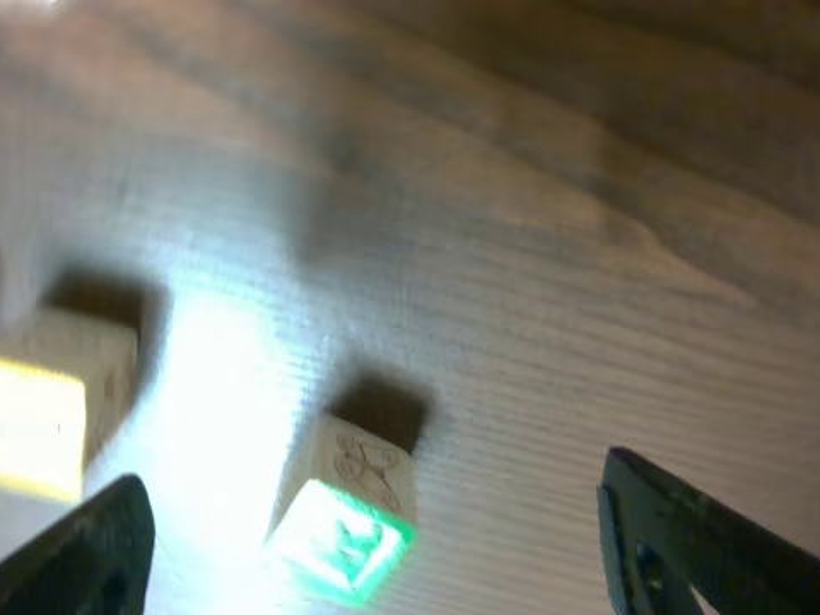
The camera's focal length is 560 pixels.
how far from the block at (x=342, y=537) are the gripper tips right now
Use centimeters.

4cm

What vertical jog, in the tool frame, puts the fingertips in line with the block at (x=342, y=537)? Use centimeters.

down 3cm

